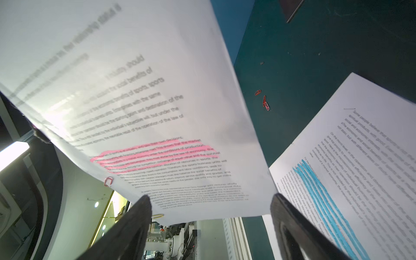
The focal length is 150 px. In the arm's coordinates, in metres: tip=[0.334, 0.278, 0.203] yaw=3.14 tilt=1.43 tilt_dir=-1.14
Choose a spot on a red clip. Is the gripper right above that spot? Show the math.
Red clip: at (108, 182)
Where the gripper would land: (398, 218)
Error right in the image ≈ -0.123 m
Error up in the image ≈ 0.038 m
Image right, in the arm's axes = (cos(yaw), sin(yaw)) = (cos(3.14), sin(3.14)) = (-1.000, 0.002)
Image up, in the arm's axes = (-sin(yaw), cos(yaw)) = (-0.002, -1.000)
Move = error right · image right + error up · image up = -0.123 · (-1.000, 0.002) + 0.038 · (-0.002, -1.000) = (0.123, -0.038) m
New position = tip + move = (0.334, 0.278) + (0.123, -0.038) = (0.457, 0.240) m
Length of the move = √(0.123² + (-0.038)²) = 0.129 m
Lined up (within 0.02 m)? 0.129 ≥ 0.02, so no
